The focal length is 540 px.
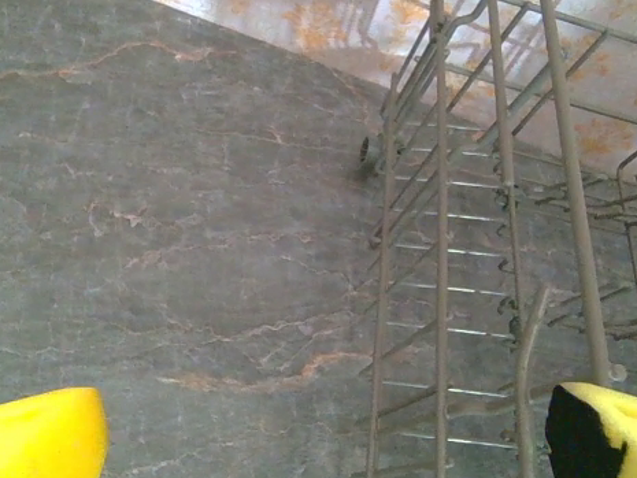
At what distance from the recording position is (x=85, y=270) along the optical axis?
36.2 cm

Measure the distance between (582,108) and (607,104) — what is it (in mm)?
44

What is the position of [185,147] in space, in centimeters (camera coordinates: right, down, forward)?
(-10.5, -7.3, 42.4)

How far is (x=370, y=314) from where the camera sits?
40.0 centimetres

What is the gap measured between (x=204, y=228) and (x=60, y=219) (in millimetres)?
99

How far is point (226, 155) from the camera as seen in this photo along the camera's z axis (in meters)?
0.430

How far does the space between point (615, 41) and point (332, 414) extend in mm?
356

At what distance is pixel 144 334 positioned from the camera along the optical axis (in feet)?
1.160

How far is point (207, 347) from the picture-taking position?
36.0 cm

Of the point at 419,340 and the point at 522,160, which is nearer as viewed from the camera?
the point at 419,340

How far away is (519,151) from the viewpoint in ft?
1.664

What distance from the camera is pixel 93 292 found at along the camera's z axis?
357 millimetres

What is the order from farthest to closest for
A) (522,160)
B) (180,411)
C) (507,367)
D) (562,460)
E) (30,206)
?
(522,160) > (507,367) > (30,206) > (180,411) > (562,460)

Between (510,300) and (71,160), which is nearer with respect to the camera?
(71,160)

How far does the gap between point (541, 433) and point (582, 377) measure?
0.061 meters

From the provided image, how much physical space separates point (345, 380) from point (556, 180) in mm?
289

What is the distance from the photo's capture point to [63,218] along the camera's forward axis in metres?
0.374

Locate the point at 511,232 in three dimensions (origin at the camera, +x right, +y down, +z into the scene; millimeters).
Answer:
(164, -6, 459)

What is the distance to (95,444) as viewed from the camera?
93 millimetres

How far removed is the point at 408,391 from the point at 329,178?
0.579 feet

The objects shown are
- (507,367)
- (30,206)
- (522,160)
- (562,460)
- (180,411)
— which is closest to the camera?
(562,460)

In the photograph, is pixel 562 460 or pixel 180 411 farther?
pixel 180 411

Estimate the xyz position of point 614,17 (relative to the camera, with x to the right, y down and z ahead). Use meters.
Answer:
(0.224, -0.168, 0.398)
